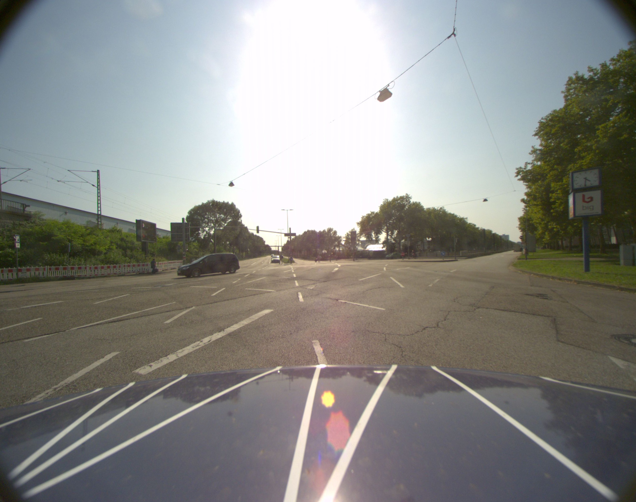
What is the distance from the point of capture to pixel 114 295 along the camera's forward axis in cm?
942

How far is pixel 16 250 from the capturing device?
18.7m

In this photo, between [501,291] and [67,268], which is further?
[67,268]

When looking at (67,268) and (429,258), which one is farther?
(429,258)

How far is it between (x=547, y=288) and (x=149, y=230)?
3901 cm

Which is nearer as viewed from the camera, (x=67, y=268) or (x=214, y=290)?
(x=214, y=290)

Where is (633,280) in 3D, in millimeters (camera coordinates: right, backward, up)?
(13354, -9496, -1132)

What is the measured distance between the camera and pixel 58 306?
24.6 ft

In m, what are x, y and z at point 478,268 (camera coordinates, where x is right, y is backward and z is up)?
(13.13, -18.45, -1.20)

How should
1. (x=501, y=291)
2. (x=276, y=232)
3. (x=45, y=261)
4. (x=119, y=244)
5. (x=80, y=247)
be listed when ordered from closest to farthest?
(x=501, y=291), (x=45, y=261), (x=80, y=247), (x=119, y=244), (x=276, y=232)

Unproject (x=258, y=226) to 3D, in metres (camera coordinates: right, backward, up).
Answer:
(-9.72, -35.66, 4.38)

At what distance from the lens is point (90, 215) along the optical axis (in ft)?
208

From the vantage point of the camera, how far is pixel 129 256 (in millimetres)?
26044

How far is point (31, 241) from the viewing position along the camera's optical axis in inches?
770

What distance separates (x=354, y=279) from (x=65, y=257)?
26.2 m

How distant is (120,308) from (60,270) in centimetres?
1803

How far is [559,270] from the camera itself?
528 inches

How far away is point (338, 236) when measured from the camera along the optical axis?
69.2m

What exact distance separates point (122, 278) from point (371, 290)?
22.3m

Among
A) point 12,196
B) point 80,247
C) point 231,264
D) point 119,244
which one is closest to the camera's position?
point 231,264

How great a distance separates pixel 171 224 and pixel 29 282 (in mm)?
12858

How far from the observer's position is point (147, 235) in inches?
1178

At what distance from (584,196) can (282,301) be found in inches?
631
